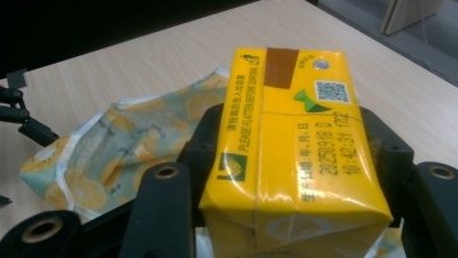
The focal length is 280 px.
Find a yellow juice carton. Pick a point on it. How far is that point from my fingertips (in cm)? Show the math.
Where the fingertips would meet: at (281, 120), depth ≈ 11.2 cm
Yellow juice carton: at (292, 203), depth ≈ 6.4 cm
Forward = object depth - fingertip depth = 6.4 - 11.2 = -4.8 cm
Right of the fingertips ≈ -0.1 cm
Down from the fingertips ≈ 1.6 cm
Distance = √(forward² + right² + down²) = √((-4.8)² + (-0.1)² + 1.6²) = 5.1 cm
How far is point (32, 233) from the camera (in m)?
0.054
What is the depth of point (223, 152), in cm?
7.3
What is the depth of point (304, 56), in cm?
10.4
